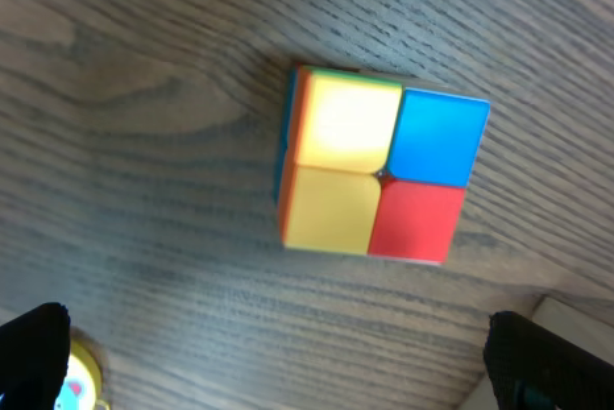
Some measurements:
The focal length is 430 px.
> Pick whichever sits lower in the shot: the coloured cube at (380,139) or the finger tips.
The finger tips.
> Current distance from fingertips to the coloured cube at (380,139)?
Roughly 5.4 cm.
